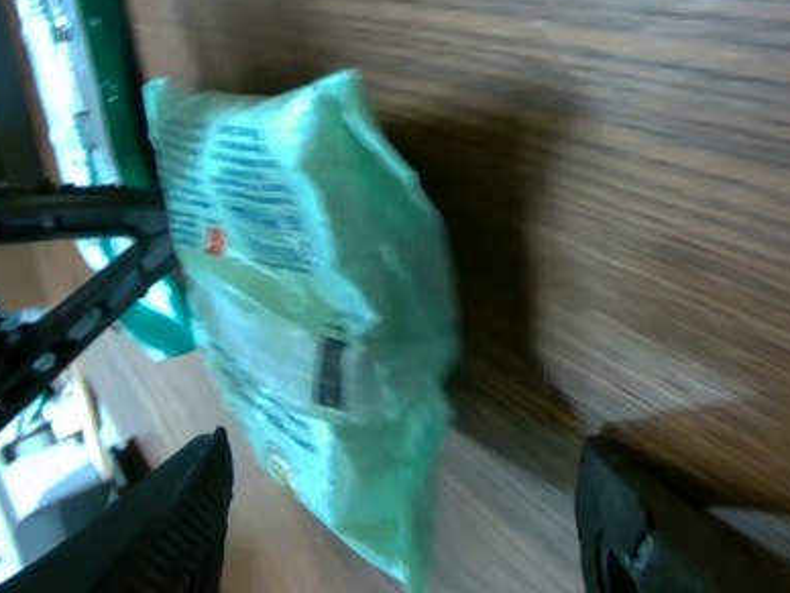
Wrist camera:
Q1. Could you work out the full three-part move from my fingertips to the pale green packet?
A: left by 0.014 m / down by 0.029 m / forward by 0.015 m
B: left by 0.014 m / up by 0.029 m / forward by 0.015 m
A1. B

